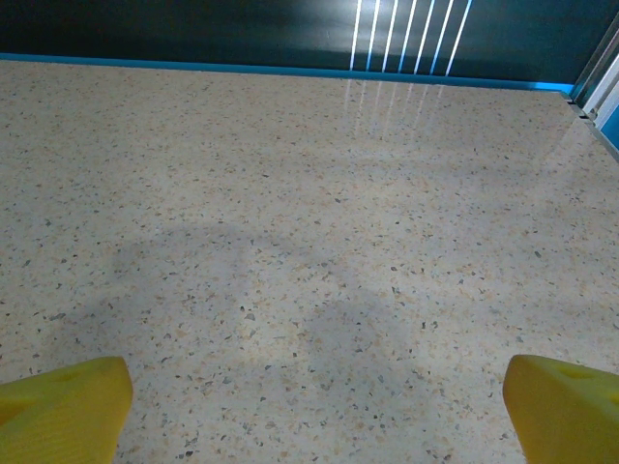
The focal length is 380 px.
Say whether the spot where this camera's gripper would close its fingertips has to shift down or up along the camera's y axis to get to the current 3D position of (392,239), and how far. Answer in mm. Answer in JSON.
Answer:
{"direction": "up", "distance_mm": 32}

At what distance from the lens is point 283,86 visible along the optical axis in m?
0.376

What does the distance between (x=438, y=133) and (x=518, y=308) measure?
0.584 ft

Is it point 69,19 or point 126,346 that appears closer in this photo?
point 126,346

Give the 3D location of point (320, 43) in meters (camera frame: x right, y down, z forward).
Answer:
(0.010, -0.208, 0.408)

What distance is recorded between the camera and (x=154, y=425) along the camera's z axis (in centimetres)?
16.7

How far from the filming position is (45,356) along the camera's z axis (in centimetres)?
18.5

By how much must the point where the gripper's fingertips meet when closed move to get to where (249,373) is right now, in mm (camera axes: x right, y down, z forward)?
(-32, 33, 92)

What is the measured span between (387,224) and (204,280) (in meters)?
0.124

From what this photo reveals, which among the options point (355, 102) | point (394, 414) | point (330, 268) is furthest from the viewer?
point (355, 102)

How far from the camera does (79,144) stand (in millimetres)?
297

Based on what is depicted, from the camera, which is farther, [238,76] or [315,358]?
[238,76]

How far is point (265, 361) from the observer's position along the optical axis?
190mm

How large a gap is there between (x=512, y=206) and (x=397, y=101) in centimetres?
15.7

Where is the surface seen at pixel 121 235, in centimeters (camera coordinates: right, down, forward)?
(-12.0, 0.0, 23.8)

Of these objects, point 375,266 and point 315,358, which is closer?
point 315,358

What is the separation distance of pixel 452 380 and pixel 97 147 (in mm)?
298

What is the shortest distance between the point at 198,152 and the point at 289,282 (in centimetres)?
14.3

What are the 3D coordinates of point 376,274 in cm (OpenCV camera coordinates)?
(4.0, 2.3, 23.0)

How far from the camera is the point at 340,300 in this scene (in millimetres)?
216

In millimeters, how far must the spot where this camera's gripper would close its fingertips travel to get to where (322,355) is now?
104

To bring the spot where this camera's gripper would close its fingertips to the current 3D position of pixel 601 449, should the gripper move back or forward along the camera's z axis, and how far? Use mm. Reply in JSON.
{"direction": "back", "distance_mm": 29}

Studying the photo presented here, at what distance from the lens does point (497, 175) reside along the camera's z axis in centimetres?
30.2

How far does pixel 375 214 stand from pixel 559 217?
0.136 meters

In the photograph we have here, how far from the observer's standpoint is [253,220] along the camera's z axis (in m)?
0.253

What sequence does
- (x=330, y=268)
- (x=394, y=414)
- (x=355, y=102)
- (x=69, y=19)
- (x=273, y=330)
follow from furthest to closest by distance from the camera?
(x=69, y=19), (x=355, y=102), (x=330, y=268), (x=273, y=330), (x=394, y=414)

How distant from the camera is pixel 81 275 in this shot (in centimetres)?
21.7
